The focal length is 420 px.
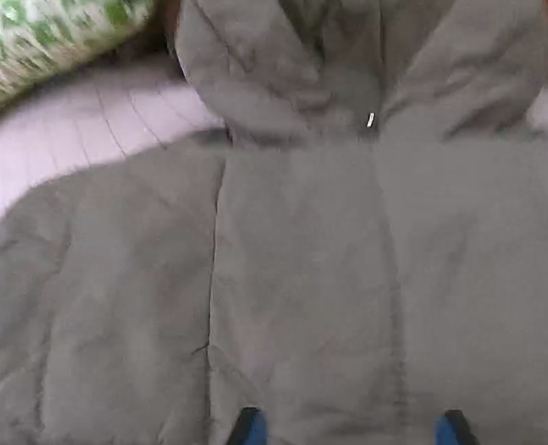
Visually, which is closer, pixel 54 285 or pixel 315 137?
pixel 54 285

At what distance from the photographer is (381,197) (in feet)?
0.57

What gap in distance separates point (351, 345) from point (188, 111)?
0.34 m

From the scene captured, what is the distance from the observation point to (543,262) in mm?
137

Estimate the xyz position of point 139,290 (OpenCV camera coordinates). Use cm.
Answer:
(-5.4, 2.5, 16.3)

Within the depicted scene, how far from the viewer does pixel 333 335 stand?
14.3cm

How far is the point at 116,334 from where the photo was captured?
0.499 feet

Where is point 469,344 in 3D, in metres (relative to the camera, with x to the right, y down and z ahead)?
(0.067, 0.040, 0.129)

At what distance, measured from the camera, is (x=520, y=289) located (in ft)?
0.44

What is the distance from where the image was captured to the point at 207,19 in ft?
0.92

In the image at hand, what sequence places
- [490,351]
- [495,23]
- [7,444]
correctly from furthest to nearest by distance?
[495,23], [7,444], [490,351]

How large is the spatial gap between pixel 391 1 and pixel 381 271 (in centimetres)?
26.6

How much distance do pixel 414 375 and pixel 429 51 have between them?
0.716 ft

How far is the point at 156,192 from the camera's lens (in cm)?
19.9

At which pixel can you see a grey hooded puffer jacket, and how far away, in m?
[371, 274], 0.153 m

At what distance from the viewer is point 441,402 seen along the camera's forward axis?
0.400ft

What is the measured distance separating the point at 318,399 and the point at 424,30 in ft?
0.97

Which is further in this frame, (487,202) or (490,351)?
(487,202)
